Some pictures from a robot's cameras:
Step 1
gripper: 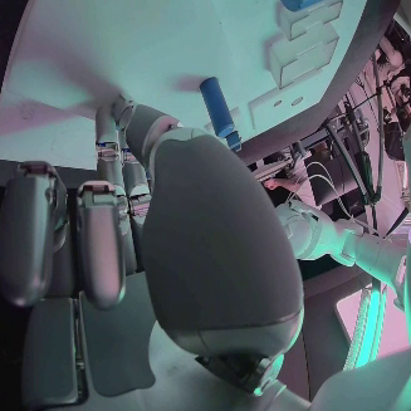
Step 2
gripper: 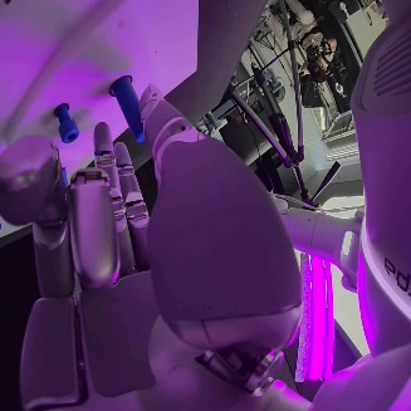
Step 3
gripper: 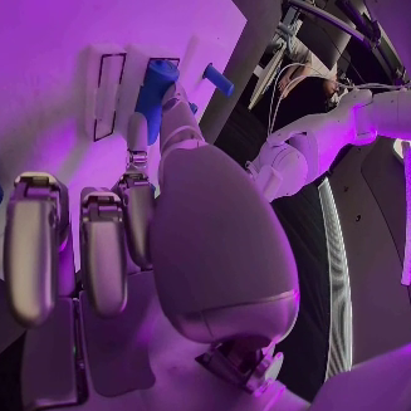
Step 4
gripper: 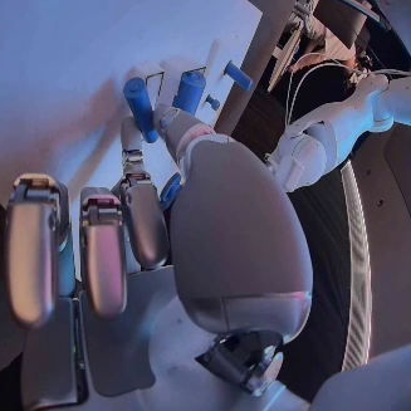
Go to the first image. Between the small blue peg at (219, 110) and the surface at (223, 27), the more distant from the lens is the small blue peg at (219, 110).
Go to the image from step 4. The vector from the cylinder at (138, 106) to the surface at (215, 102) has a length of 15.0 centimeters.
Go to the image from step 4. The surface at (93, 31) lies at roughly 5.2 centimeters from the camera.
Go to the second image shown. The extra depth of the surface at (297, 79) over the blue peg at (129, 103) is 43.4 centimeters.
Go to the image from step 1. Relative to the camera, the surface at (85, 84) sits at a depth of 8.0 centimeters.
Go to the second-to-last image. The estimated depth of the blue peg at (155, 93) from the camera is 10.3 centimeters.
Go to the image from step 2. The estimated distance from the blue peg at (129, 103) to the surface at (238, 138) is 148.7 centimeters.
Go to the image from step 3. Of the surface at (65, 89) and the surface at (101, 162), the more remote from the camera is the surface at (101, 162).
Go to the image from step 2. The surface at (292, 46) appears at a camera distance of 47.7 centimeters.
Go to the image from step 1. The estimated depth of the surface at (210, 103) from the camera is 12.1 centimeters.
